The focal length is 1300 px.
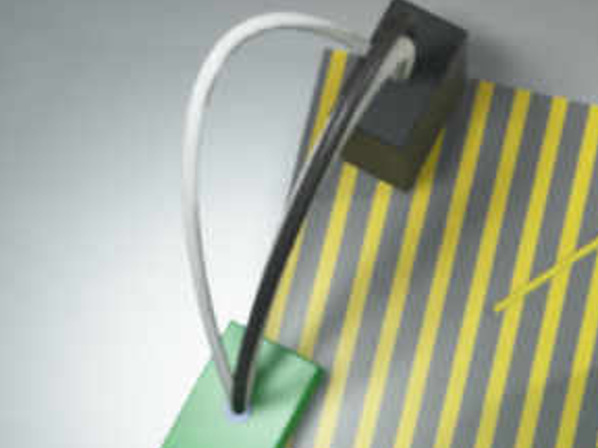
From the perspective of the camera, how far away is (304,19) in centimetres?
76.8

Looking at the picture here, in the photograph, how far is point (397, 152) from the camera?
878 mm

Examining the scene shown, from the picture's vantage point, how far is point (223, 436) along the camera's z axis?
0.938 m

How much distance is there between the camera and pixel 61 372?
1011 mm

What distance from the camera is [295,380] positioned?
940 mm
